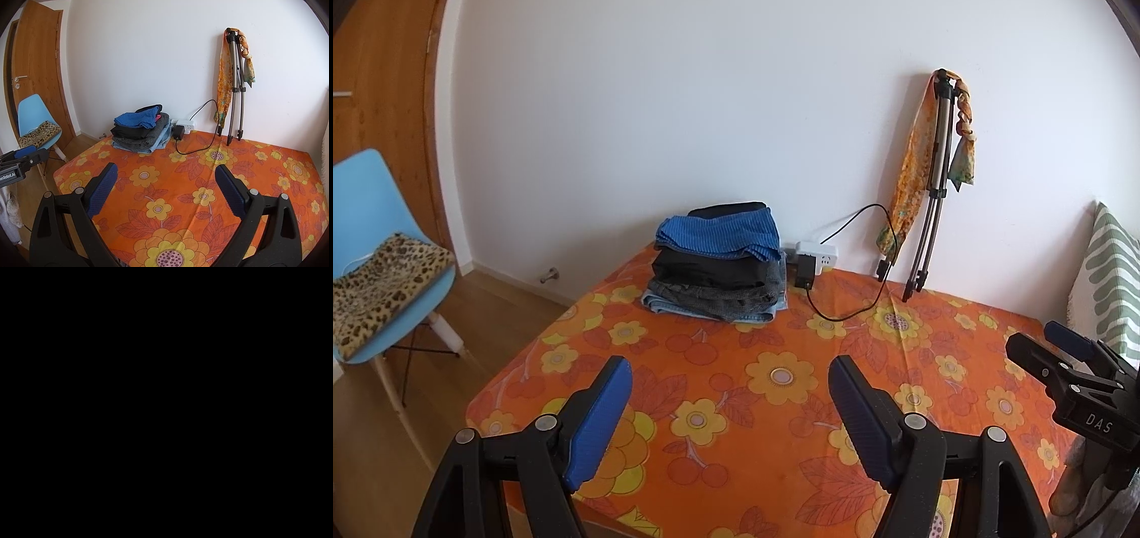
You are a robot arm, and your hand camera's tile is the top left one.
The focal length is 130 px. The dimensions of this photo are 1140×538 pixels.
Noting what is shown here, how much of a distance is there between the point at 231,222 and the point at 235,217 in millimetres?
20

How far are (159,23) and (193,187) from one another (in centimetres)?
75.7

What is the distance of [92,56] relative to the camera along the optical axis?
2.754ft

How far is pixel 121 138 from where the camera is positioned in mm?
532

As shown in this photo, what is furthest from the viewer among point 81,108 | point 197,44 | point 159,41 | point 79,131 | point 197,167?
point 79,131

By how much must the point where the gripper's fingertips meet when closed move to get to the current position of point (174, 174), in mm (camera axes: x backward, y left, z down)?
(-277, -31, 116)

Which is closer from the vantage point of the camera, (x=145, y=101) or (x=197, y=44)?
(x=197, y=44)

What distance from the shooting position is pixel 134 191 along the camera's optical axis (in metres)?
0.341

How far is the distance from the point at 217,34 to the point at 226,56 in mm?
119

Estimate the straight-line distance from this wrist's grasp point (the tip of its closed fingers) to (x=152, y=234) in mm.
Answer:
231

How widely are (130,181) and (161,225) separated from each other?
19.3 centimetres

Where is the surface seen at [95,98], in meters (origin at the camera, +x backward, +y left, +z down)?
(-1.049, 0.672, -0.293)

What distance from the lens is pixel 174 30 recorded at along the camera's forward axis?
0.481m

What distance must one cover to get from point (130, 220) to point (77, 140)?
1.649 meters

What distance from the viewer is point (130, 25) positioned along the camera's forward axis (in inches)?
22.07

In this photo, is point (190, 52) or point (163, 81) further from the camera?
point (163, 81)

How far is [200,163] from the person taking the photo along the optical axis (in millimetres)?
438

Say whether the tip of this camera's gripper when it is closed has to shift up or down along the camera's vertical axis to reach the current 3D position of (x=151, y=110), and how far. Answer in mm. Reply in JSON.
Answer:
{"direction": "up", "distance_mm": 116}

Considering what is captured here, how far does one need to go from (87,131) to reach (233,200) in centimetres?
179.4

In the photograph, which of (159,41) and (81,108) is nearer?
(159,41)

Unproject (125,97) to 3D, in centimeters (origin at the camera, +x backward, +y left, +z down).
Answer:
(-83.8, 28.4, -22.2)

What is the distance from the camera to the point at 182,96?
63.2 cm

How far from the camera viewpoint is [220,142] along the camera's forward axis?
551 mm

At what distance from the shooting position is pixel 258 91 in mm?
427

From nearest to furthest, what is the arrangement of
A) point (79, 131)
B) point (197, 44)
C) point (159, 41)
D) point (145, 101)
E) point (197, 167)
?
point (197, 167) → point (197, 44) → point (159, 41) → point (145, 101) → point (79, 131)

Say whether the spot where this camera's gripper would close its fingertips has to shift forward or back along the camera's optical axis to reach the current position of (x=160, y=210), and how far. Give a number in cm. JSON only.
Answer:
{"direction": "forward", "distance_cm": 15.1}

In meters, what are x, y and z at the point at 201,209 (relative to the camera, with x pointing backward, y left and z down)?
(-0.270, -0.095, 0.213)
